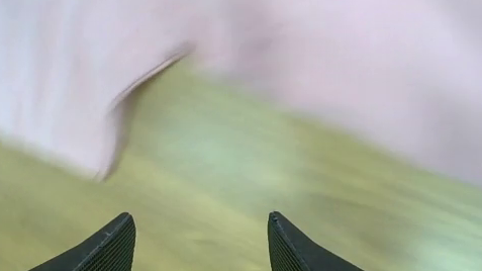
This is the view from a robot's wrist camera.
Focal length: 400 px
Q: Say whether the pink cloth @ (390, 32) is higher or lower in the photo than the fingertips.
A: higher
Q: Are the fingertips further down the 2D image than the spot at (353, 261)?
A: no
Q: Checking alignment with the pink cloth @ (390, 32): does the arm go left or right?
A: right
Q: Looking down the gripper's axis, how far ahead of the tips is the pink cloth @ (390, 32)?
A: about 0.112 meters
